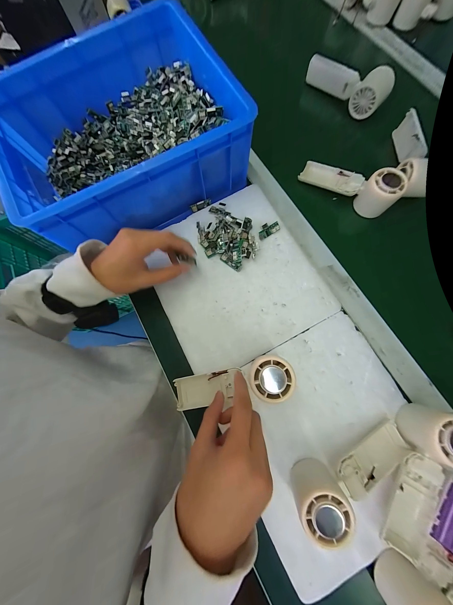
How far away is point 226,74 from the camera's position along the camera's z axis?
27.7cm

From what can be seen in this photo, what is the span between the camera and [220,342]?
302 mm

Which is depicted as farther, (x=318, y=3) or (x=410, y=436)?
(x=318, y=3)

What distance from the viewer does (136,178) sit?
0.812 feet

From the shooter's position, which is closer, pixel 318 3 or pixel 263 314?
pixel 263 314

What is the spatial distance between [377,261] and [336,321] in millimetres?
209

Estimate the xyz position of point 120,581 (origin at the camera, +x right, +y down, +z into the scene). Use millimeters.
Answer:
(-87, 227, 159)

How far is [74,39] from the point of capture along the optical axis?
28.6 cm

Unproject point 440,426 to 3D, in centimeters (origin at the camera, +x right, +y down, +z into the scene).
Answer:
(24.3, 14.0, 22.1)

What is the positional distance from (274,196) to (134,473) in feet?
1.53

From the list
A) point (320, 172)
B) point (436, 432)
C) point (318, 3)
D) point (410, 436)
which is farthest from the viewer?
point (318, 3)

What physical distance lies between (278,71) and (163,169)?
3.355ft

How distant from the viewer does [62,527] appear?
14.9cm

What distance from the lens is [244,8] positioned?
0.54 meters

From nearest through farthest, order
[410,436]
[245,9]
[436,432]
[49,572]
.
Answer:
[49,572] < [436,432] < [410,436] < [245,9]

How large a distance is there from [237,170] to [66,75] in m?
0.30

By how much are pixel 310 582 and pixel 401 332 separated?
423 millimetres

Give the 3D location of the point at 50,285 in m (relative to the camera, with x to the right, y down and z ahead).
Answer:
(-0.212, -0.020, 0.235)

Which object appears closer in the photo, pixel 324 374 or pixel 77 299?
pixel 77 299

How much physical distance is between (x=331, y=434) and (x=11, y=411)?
0.34m

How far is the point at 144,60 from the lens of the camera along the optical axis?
32.6cm

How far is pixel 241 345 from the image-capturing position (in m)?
0.30

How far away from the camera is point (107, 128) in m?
0.36
